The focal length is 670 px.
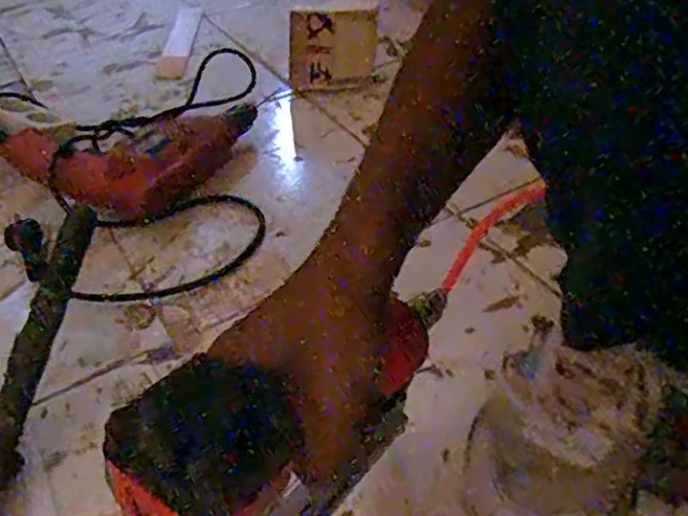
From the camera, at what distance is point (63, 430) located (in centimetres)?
47.9

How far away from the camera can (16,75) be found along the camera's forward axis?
81.7 cm

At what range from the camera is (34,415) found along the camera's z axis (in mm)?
485

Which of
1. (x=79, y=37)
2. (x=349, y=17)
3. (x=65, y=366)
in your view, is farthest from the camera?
(x=79, y=37)

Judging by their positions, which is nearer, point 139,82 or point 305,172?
point 305,172

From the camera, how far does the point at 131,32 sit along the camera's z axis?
3.071 ft

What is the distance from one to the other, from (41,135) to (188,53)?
29.0 centimetres

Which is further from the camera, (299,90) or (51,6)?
(51,6)

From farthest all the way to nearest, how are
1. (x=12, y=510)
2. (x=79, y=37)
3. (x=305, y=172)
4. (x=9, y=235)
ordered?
(x=79, y=37), (x=305, y=172), (x=9, y=235), (x=12, y=510)

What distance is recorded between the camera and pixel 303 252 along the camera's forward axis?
0.620 metres

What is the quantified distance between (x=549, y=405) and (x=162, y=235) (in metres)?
0.364

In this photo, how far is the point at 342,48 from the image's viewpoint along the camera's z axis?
793 millimetres

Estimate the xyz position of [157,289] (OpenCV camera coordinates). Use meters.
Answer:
(-0.164, 0.027, 0.584)

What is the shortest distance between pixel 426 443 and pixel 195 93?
504 mm

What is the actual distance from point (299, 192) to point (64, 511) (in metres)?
0.360

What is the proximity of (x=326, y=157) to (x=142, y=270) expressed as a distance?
0.806 ft

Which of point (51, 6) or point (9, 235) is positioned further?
point (51, 6)

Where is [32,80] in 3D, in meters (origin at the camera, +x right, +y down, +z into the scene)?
(-0.402, -0.227, 0.815)

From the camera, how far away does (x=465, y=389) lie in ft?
1.786

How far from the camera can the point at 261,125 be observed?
0.751 m

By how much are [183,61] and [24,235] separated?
0.363 m

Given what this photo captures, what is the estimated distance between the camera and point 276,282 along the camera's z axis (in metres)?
0.590

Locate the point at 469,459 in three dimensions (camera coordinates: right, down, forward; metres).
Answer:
(0.078, 0.127, 0.460)
